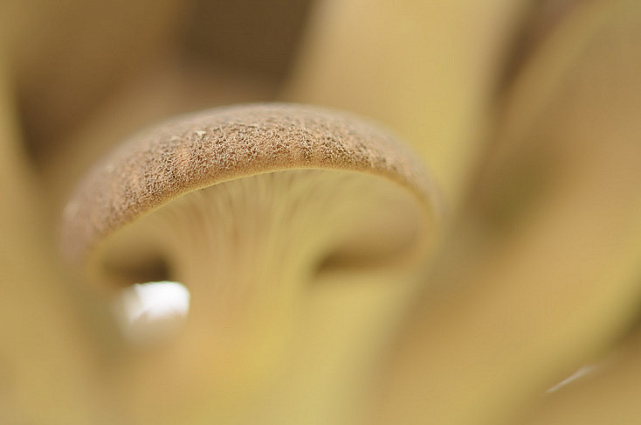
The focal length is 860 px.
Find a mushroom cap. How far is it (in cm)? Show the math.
Pixel: (226, 161)
Endpoints: (74, 192), (394, 137)
Apparent size = sqrt((394 - 74)^2 + (192 - 137)^2) = 325 px
Physical size: about 2.0 cm
Depth = focal length * physical size / apparent size = 860 * 2.0 / 325 = 5.3 cm
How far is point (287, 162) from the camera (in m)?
0.05
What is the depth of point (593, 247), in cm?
7.4
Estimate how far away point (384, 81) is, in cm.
7.6
